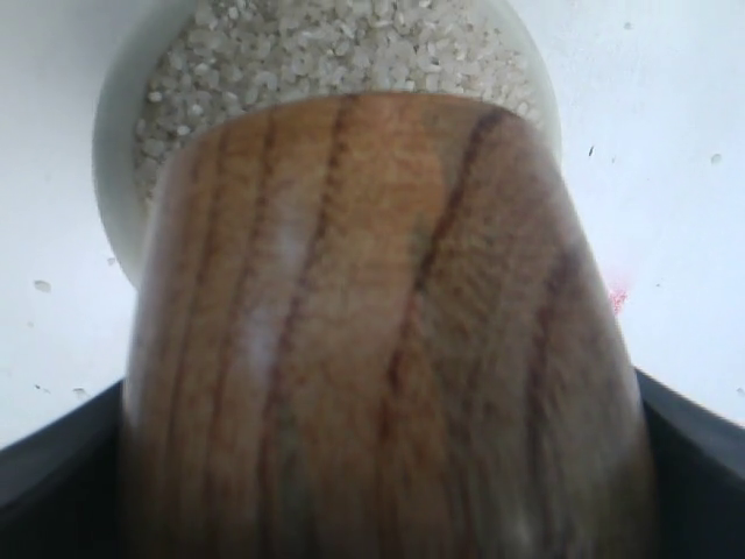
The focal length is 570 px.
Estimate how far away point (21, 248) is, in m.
0.181
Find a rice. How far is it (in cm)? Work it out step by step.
Position in the image: (247, 55)
Edges: (144, 105), (502, 39)
Size in the image = √((502 - 144)² + (105 - 39)²) = 364 px
True size ≈ 9.0 cm
Distance = focal length × true size / size in the image = 570 × 9.0 / 364 = 14.1 cm
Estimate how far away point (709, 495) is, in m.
0.073
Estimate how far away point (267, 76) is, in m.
0.141
